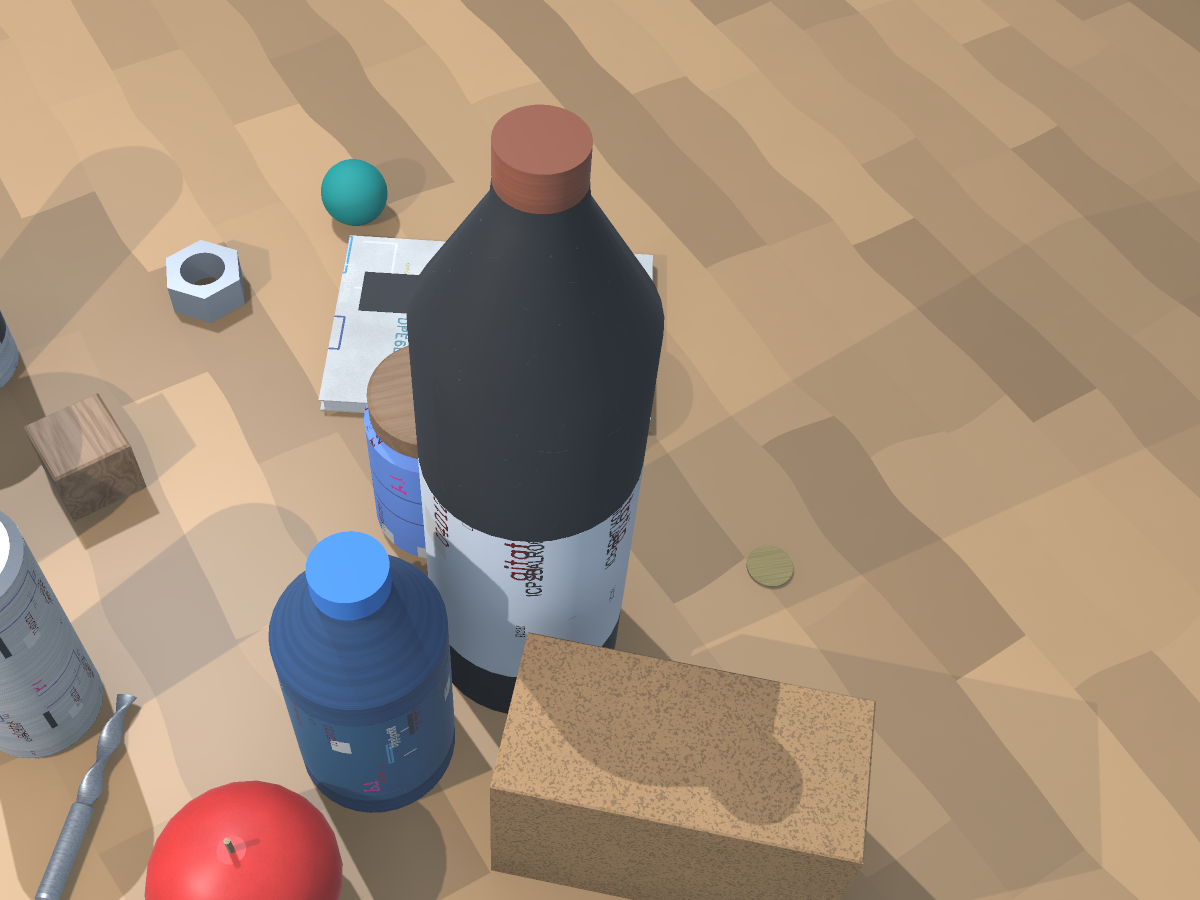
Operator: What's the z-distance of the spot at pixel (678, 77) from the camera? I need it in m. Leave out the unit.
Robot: 0.89
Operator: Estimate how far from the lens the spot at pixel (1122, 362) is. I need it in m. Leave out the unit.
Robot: 0.77
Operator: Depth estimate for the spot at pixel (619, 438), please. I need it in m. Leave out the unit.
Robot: 0.47
